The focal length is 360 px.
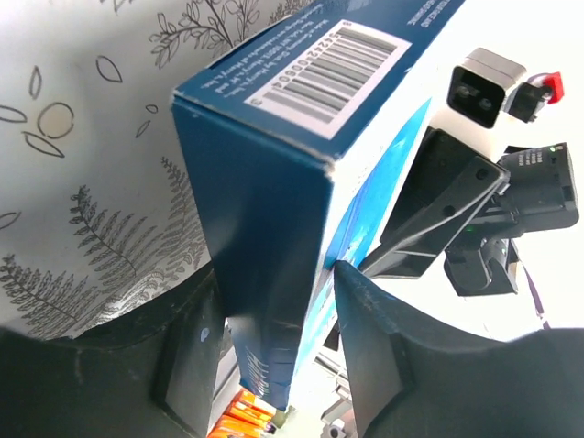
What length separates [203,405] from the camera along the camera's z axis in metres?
0.10

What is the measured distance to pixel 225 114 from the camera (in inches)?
2.37

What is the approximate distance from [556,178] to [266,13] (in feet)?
0.94

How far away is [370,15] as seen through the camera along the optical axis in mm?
92

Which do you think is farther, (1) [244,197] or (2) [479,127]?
(2) [479,127]

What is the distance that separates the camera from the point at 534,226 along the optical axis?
0.32 meters

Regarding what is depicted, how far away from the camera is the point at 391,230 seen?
0.30 metres

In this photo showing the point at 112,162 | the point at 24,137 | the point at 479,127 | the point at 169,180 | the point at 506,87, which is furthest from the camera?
the point at 479,127

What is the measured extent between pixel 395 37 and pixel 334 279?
0.08 m

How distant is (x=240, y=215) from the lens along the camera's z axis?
0.261ft

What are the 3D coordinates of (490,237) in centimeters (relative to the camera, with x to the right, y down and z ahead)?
(18.6, 1.8, 33.7)

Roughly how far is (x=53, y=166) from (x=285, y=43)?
0.05 m

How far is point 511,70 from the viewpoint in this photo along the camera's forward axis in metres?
0.24

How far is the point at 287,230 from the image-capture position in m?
0.08

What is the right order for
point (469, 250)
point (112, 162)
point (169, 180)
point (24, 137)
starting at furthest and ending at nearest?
1. point (469, 250)
2. point (169, 180)
3. point (112, 162)
4. point (24, 137)

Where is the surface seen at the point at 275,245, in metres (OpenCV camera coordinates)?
(-0.004, 0.006, 0.083)

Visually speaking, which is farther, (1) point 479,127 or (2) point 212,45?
(1) point 479,127

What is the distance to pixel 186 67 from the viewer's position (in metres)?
0.09

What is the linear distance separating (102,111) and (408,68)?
6.5 cm

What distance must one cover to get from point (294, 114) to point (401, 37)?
0.142ft

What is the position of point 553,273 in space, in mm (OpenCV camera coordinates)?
(547, 114, 755)

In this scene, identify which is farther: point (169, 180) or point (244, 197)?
point (169, 180)

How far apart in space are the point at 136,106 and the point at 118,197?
26mm
